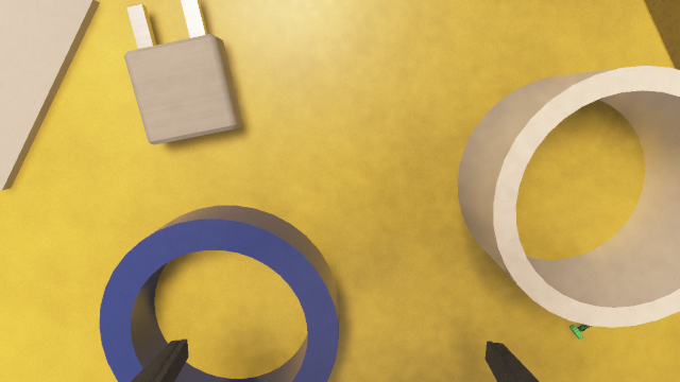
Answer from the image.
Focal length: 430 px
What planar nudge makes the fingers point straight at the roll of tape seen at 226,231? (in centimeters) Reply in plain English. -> Relative to where the gripper currently aims, the roll of tape seen at 226,231 lies 4.5 cm to the left and 3.2 cm up.
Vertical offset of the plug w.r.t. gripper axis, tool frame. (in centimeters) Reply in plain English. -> In the gripper's frame, the plug sits relative to its pointing line, up or down, at 9.2 cm up.
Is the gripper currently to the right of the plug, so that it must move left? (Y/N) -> Y
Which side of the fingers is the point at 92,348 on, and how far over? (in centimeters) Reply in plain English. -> Measured left/right from the fingertips, the point at 92,348 sits 12.1 cm to the left.
